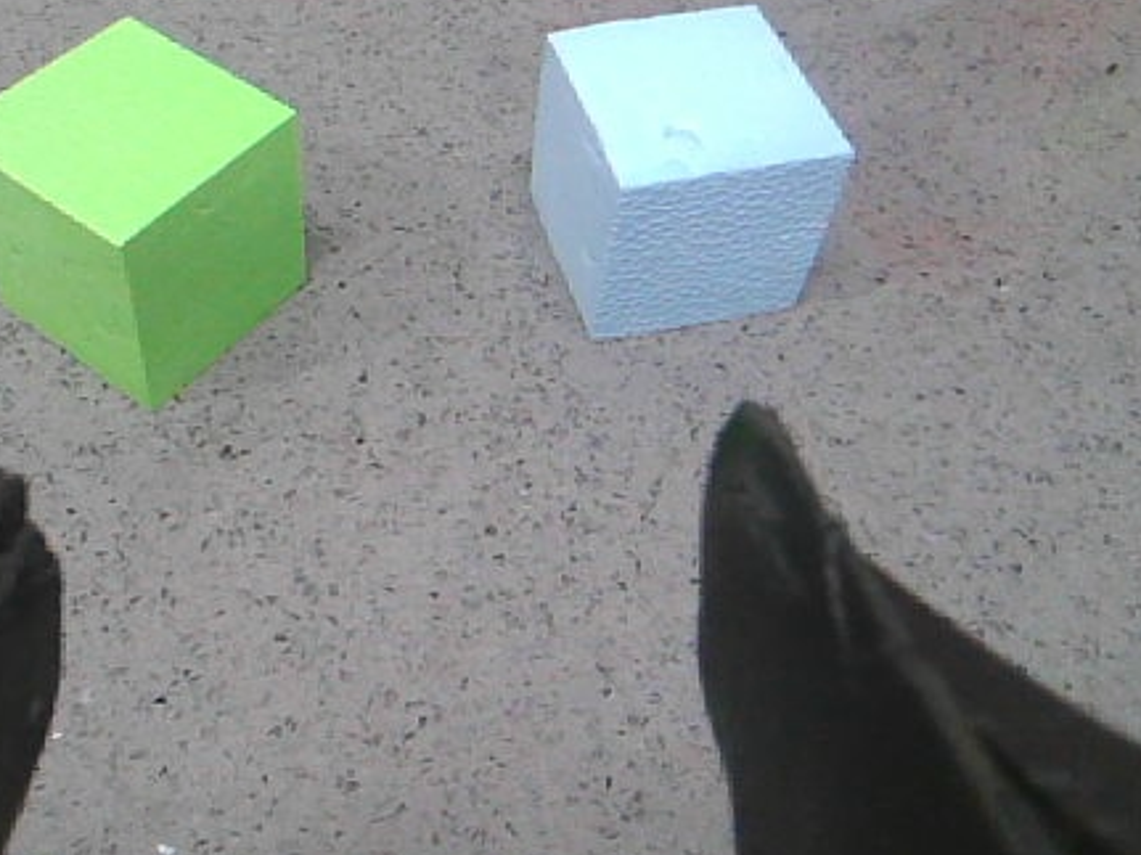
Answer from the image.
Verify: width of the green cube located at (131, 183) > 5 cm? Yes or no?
Yes
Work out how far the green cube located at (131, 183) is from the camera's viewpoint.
11.7 in
